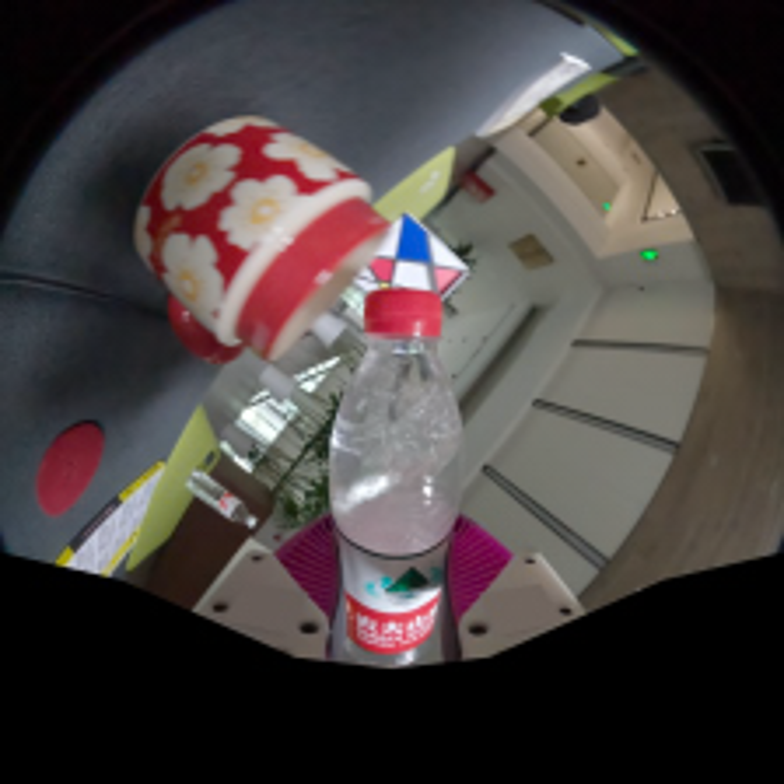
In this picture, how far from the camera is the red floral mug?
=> Approximately 3 in.
